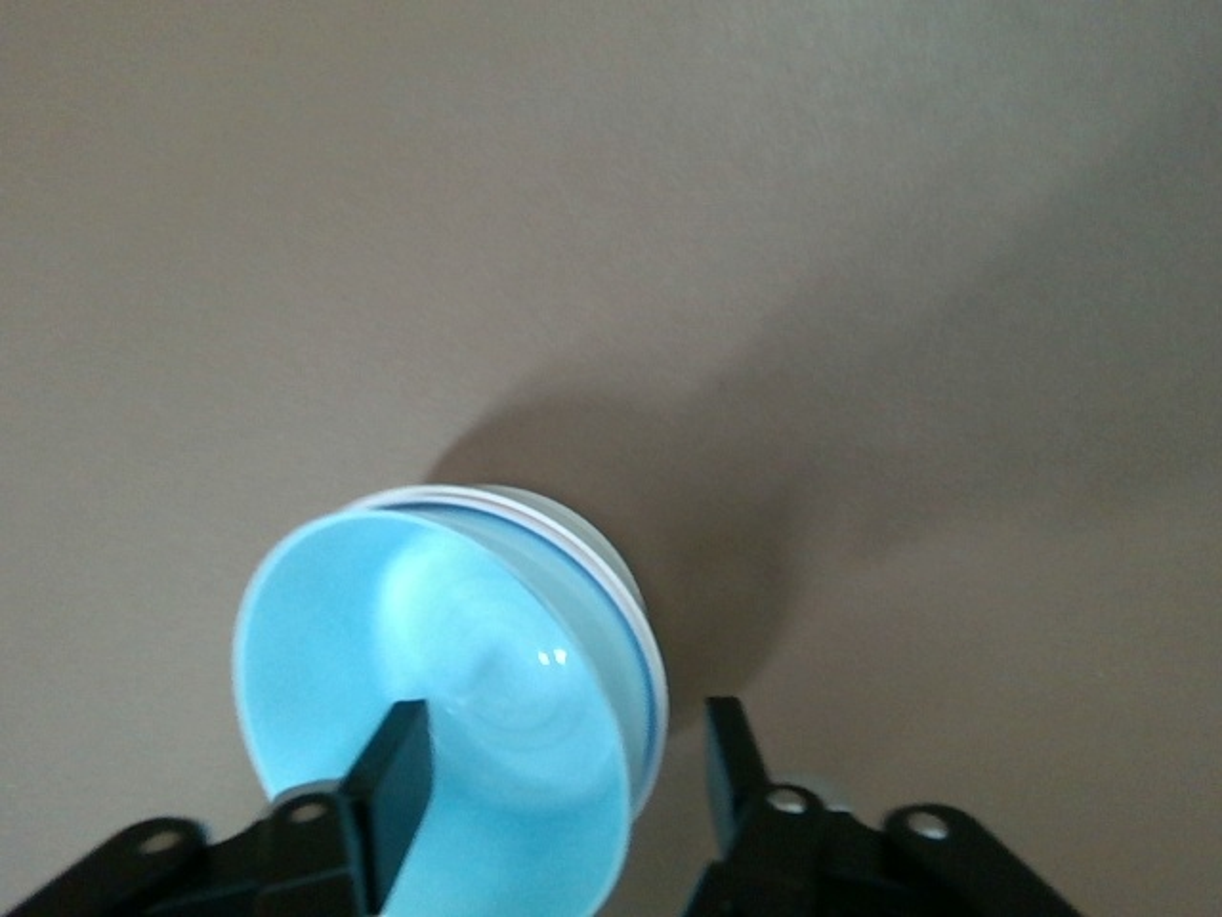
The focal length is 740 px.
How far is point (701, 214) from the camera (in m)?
0.21
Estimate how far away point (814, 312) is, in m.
0.21
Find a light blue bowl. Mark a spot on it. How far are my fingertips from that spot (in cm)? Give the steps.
Where the fingertips would meet: at (567, 730), depth ≈ 16.4 cm
Light blue bowl: at (443, 602), depth ≈ 22.5 cm
Forward = object depth - fingertip depth = 22.5 - 16.4 = 6.1 cm
Right of the fingertips ≈ -4.2 cm
Down from the fingertips ≈ -1.7 cm
Total distance = sqrt(forward^2 + right^2 + down^2) = sqrt(6.1^2 + (-4.2)^2 + (-1.7)^2) = 7.6 cm
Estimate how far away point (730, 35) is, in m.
0.20
